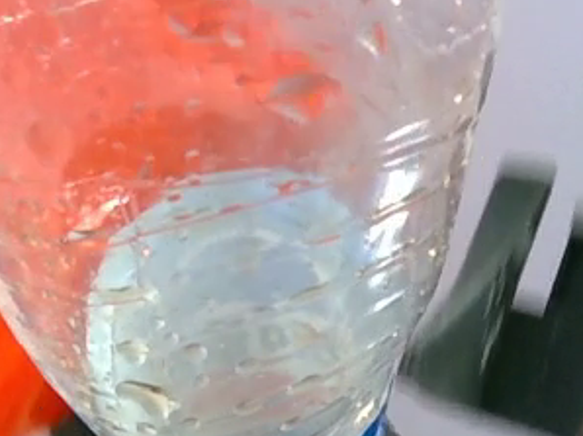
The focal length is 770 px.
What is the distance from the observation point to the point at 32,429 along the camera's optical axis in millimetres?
649

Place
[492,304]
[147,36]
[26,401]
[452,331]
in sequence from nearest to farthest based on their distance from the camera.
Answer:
[147,36] < [452,331] < [492,304] < [26,401]

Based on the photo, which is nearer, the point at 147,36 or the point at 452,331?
the point at 147,36

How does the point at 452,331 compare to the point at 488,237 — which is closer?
the point at 452,331

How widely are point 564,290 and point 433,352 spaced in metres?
0.087

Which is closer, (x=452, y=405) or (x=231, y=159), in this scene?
(x=231, y=159)

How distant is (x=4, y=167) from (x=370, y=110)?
0.037 metres

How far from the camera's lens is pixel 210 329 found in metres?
0.080

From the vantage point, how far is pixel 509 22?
70.0cm

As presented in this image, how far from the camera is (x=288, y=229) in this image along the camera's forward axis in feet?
0.263

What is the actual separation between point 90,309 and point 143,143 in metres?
0.019

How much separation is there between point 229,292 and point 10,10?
0.109 ft

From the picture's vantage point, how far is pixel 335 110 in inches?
3.11

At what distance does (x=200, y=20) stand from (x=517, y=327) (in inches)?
9.64

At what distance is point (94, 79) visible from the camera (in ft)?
0.244

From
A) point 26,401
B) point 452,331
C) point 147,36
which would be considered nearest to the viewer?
point 147,36

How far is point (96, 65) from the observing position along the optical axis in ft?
0.243

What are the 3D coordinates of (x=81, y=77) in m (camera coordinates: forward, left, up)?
(0.074, 0.020, 0.013)

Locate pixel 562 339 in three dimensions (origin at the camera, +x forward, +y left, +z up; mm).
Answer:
(283, -102, -46)

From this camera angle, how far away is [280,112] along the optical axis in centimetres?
7.7

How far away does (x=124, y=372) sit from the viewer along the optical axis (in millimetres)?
82

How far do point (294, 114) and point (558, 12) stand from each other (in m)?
0.671

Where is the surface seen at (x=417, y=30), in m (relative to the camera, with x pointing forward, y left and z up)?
(0.080, -0.013, 0.019)
